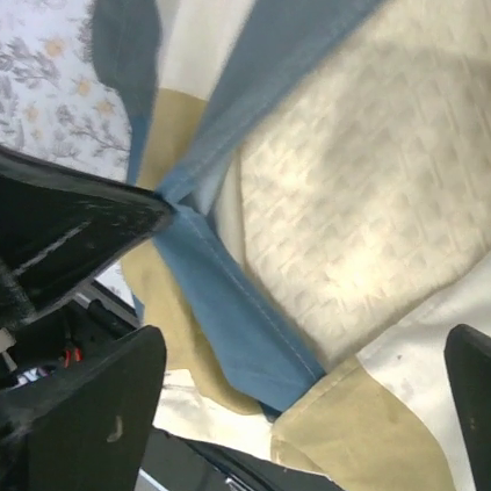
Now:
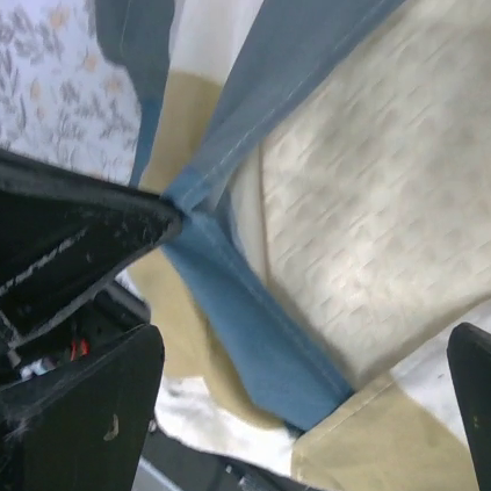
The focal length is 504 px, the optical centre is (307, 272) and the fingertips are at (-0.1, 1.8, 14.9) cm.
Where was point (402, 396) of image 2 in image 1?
[366, 377]
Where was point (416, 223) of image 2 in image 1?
[376, 222]
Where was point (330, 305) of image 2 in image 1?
[303, 298]
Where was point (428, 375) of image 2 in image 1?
[389, 357]
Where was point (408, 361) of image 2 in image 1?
[372, 346]
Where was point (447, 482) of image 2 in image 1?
[405, 455]
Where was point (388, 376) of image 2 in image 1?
[354, 360]
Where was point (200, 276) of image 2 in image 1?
[186, 266]
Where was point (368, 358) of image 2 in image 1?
[337, 345]
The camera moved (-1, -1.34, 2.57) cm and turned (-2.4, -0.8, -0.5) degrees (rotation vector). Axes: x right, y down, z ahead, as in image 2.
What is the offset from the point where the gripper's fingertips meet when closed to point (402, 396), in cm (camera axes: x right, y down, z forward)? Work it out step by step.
Match in image 1: (366, 377)
Lens distortion: small
Without the rotation = (366, 377) rotated by (2.4, 0.8, 0.5) degrees = (372, 356)
Shift in y = 356 - 396 = -40 px
Pixels from centre = 356 - 272 = 84 px
Depth = (focal length · move down - pixels from centre · move ahead) / shift = (504 · (-1.34) - 84 · 2.57) / (-40) = (-675.36 - 215.88) / (-40) = -891.24 / (-40) = 22.3 cm
Right of the camera = (x - centre x) · depth / focal length = (402 - 307) · 22.3 / 504 = 4.2 cm
Down from the camera = (y - centre y) · depth / focal length = (396 - 272) · 22.3 / 504 = 5.5 cm
Offset = (right, down, depth) - fingertips = (4.2, 5.5, 22.3) - (-0.1, 1.8, 14.9) = (4.3, 3.7, 7.4) cm
Between the fingers? no
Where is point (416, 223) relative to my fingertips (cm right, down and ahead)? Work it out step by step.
Match in image 1: (376, 222)
Lens distortion: small
Without the rotation = (376, 222) rotated by (2.4, 0.8, 0.5) degrees = (384, 201)
Shift in x = 384 - 416 = -32 px
Pixels from centre = 384 - 307 = 77 px
Depth = (focal length · move right - pixels from centre · move ahead) / shift = (504 · (-1) - 77 · 2.57) / (-32) = (-504 - 197.89) / (-32) = -701.89 / (-32) = 21.9 cm
Right of the camera = (x - centre x) · depth / focal length = (416 - 307) · 21.9 / 504 = 4.7 cm
Down from the camera = (y - centre y) · depth / focal length = (223 - 272) · 21.9 / 504 = -2.1 cm
Offset = (right, down, depth) - fingertips = (4.7, -2.1, 21.9) - (-0.1, 1.8, 14.9) = (4.8, -3.9, 7.0) cm
Between the fingers? no
